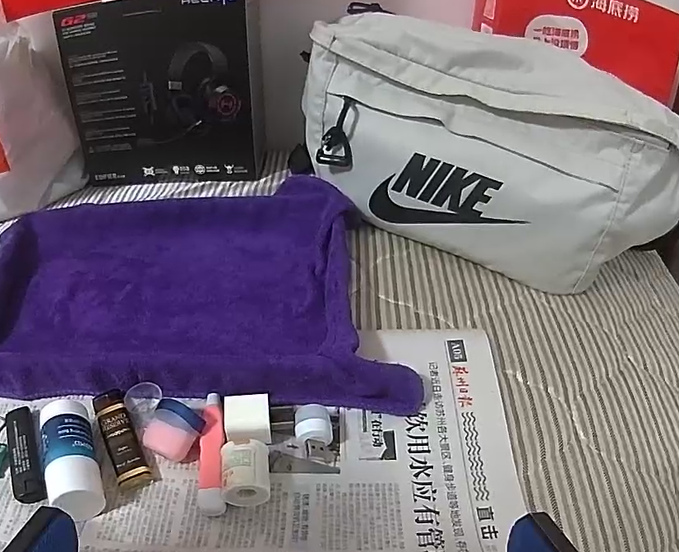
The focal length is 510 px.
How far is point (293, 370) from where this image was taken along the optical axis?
12.55 inches

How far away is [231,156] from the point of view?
0.558 metres

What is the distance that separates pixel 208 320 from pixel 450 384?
193 mm

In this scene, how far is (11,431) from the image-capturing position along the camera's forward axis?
0.292 m

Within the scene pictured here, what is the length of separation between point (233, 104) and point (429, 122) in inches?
8.49

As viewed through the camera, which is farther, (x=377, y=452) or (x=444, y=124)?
(x=444, y=124)

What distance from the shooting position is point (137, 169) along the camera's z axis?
1.844 ft

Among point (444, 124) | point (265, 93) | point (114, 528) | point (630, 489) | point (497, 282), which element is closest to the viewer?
point (114, 528)

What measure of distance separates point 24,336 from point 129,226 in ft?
0.504

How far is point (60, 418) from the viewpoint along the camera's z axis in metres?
0.277

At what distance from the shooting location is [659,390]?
0.361 metres

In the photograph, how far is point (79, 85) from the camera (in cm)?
48.5

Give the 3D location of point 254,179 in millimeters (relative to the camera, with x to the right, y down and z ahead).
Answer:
(-97, -114, 579)

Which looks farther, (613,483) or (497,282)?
(497,282)

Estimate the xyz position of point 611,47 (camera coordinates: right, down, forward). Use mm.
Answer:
(294, -260, 454)

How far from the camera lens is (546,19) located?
445 millimetres

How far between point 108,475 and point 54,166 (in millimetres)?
404

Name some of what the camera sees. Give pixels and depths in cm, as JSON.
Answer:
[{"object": "bottle", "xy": [69, 456], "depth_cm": 25.6}, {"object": "white roll", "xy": [247, 471], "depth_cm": 26.5}]
